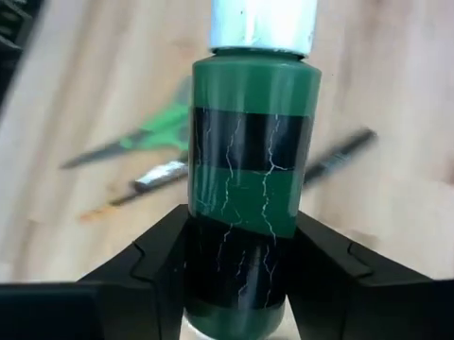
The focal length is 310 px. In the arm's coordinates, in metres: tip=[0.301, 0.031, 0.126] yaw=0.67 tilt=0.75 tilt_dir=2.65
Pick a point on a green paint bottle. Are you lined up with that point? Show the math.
Green paint bottle: at (255, 179)
Going straight down, the gripper lands at: (239, 220)
Offset right in the picture ≈ 0.012 m
Offset up in the picture ≈ 0.004 m
Picture right, in the arm's axes = (cos(yaw), sin(yaw)) = (cos(0.67), sin(0.67)) = (0.784, 0.621)
Picture up, in the arm's axes = (-sin(yaw), cos(yaw)) = (-0.621, 0.784)
Move = offset right * picture right + offset up * picture up = 0.012 * (0.784, 0.621) + 0.004 * (-0.621, 0.784) = (0.007, 0.011) m
New position = tip + move = (0.301, 0.031) + (0.007, 0.011) = (0.308, 0.042) m
Distance to move = sqrt(0.007^2 + 0.011^2) = 0.013 m
Lined up (within 0.02 m)? 0.013 < 0.02, so yes
